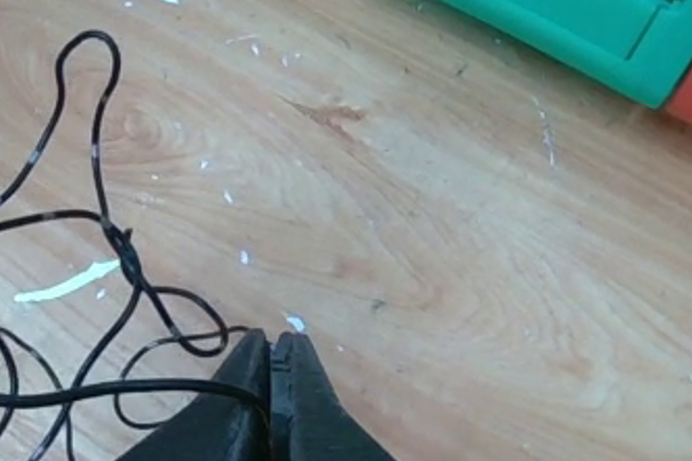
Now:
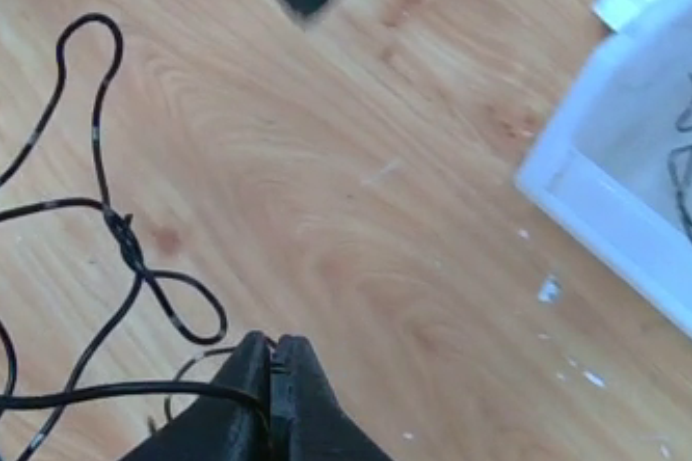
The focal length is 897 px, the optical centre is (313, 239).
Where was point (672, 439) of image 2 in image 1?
[260, 35]
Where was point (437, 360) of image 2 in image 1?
out of view
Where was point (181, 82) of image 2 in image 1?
out of view
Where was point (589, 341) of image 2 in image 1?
out of view
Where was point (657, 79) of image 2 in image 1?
out of view
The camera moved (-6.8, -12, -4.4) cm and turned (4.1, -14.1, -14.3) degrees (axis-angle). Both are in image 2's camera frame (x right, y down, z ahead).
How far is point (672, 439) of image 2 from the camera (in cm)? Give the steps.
Match in image 1: (260, 35)
Lens distortion: small
With the camera's turn undone = (260, 35) rotated by (-4.1, 14.1, 14.3) degrees = (525, 118)
Disparity in y = 118 - 439 = -321 px
Pixels from centre = 118 - 239 = -121 px
Depth = (focal length * move down - pixels from centre * move ahead) / disparity = (897 * (-12) - (-121) * (-4.4)) / (-321) = (-10764 - 532.4) / (-321) = -11296.4 / (-321) = 35.2 cm
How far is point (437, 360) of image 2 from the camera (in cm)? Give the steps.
Match in image 1: out of view, so can't triangulate
Depth by eye ~ 37.6 cm
